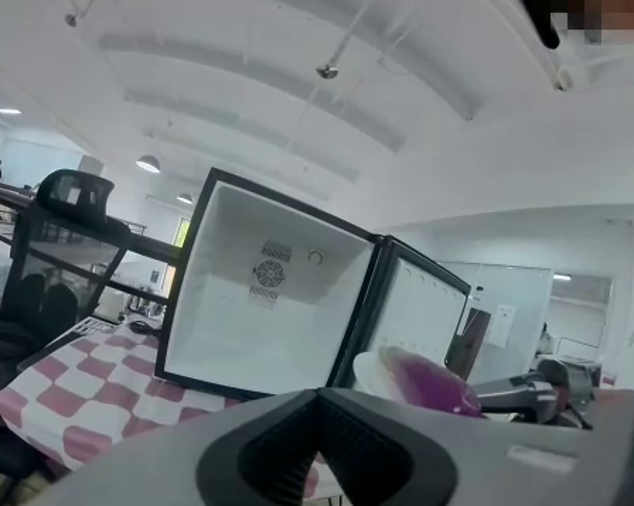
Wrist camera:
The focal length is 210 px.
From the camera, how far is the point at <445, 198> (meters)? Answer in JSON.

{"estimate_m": 2.38}

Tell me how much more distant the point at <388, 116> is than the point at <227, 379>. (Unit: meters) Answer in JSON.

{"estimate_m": 2.56}

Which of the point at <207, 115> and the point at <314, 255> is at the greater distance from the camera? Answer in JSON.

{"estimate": "point at <207, 115>"}

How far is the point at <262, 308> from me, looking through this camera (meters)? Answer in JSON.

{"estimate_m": 0.66}

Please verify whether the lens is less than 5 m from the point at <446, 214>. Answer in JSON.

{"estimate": true}

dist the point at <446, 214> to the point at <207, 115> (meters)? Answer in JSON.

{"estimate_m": 4.21}

